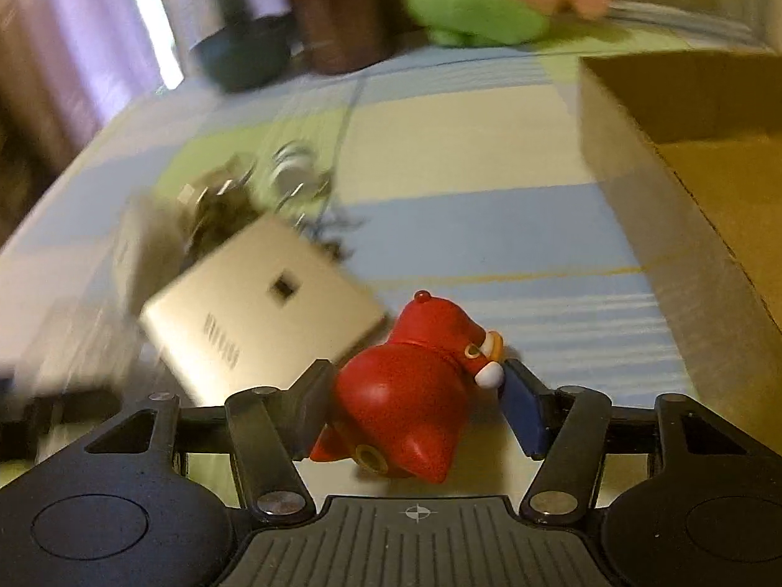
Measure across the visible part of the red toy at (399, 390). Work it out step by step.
Physical span ≈ 3.6 cm
Edge pixels: (349, 361), (462, 427)
Span in the image = √((462 - 349)² + (427 - 361)²) = 131 px
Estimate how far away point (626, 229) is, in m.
0.210
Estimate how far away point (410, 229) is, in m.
0.254
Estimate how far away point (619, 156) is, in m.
0.195
